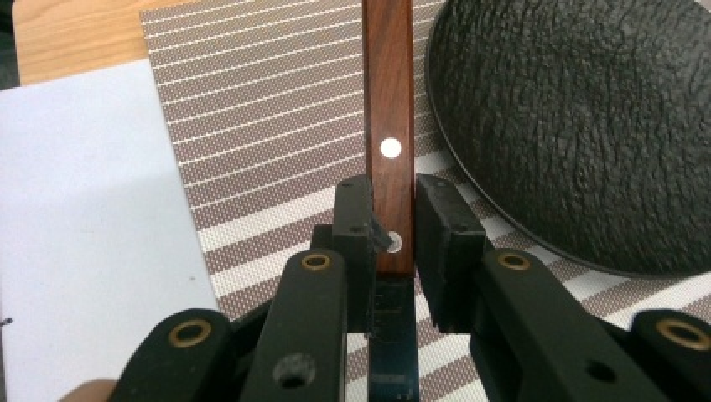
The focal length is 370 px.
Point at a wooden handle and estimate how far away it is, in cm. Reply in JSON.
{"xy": [393, 206], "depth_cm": 9.7}
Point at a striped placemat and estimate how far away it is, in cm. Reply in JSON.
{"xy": [257, 59], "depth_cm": 21.4}
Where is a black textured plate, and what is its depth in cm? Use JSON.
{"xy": [569, 79], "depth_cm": 21.7}
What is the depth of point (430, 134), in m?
0.208
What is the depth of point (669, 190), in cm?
19.6
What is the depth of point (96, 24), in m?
0.234
